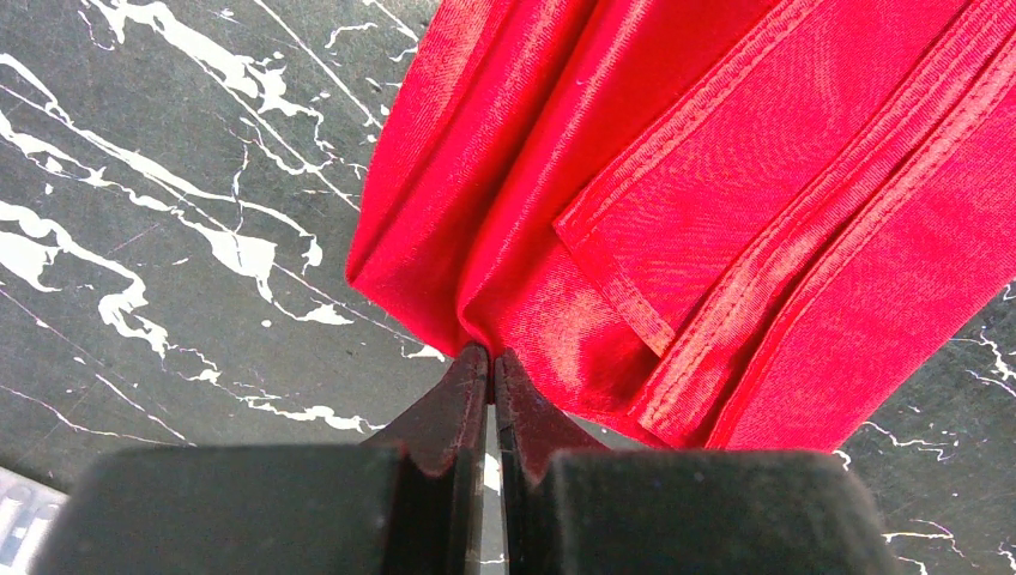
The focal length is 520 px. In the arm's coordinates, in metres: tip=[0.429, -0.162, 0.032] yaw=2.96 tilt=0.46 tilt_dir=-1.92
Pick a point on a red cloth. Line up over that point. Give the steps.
Red cloth: at (689, 194)
Spot straight below the gripper: (486, 326)
Error right in the image ≈ 0.055 m
Error up in the image ≈ 0.044 m
Image right, in the arm's axes = (cos(yaw), sin(yaw)) = (cos(2.96), sin(2.96)) = (-0.984, 0.181)
Image up, in the arm's axes = (-sin(yaw), cos(yaw)) = (-0.181, -0.984)
Move = error right × image right + error up × image up = 0.055 × (-0.984, 0.181) + 0.044 × (-0.181, -0.984) = (-0.062, -0.033) m
New position = tip + move = (0.429, -0.162) + (-0.062, -0.033) = (0.367, -0.195) m
Distance to move = √((-0.062)² + (-0.033)²) = 0.070 m
Lined up to begin with (within 0.02 m)? 0.070 ≥ 0.02, so no
